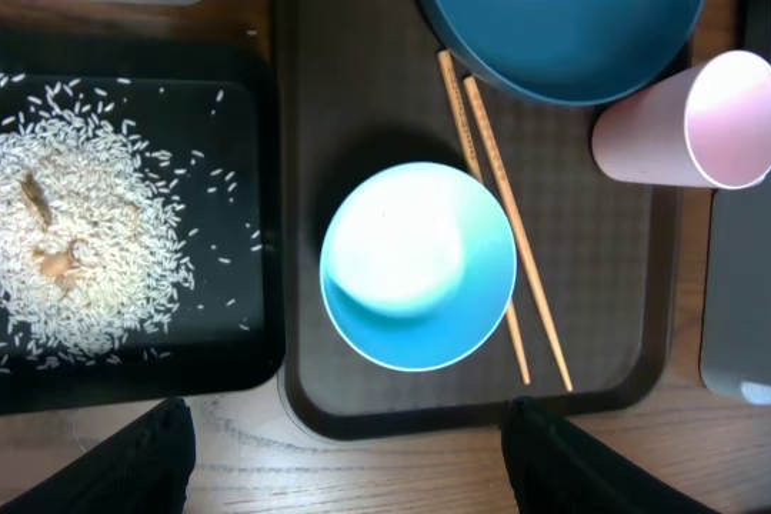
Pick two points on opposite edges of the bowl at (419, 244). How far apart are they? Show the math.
True span: about 12.1 cm
Edge pixels: (418, 163), (418, 370)
Span in the image = 370 - 163 = 207 px
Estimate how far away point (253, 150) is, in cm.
28.4
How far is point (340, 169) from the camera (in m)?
0.298
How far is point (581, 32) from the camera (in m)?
0.323
